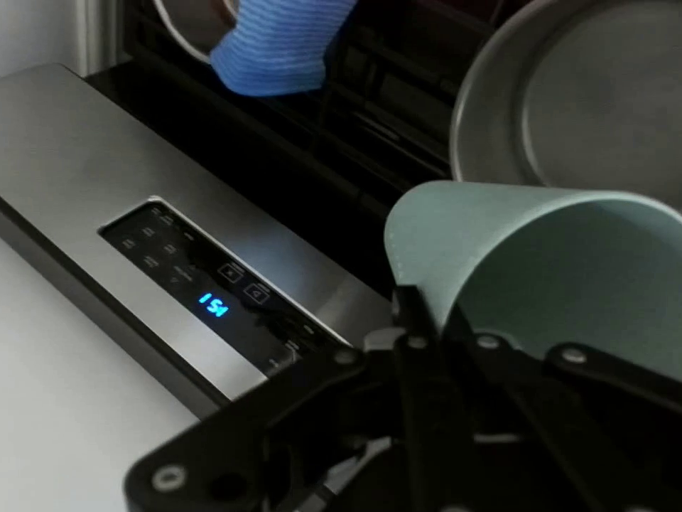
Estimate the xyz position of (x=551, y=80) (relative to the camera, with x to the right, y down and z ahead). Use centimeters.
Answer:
(15.3, -12.8, 38.3)

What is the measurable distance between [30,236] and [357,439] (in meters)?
0.408

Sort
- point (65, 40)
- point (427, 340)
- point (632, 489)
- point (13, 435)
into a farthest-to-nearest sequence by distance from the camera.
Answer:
1. point (65, 40)
2. point (13, 435)
3. point (427, 340)
4. point (632, 489)

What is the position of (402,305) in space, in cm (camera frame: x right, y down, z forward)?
(1.8, 1.5, 15.6)

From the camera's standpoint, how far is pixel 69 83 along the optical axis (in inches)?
22.32

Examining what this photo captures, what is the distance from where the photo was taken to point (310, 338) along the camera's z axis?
0.431 m

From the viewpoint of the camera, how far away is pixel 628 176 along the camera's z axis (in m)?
0.388

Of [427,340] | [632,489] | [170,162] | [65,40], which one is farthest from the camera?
[65,40]

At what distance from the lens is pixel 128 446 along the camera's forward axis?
41.2 cm

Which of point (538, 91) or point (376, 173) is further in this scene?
point (376, 173)

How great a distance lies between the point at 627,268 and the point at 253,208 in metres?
0.376

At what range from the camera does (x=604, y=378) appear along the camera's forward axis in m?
0.112

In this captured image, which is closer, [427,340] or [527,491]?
[527,491]

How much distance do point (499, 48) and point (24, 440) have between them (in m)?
0.441

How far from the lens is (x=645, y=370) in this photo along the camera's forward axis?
0.372 feet

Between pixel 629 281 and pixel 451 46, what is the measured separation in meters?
0.317

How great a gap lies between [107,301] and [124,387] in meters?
0.084

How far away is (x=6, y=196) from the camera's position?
44.6cm

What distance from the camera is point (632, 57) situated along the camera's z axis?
354 millimetres

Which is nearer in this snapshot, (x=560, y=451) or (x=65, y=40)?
(x=560, y=451)

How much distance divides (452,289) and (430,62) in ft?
1.210

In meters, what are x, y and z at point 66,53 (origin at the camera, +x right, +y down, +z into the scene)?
(-0.347, -0.256, 0.654)

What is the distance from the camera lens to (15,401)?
0.413m
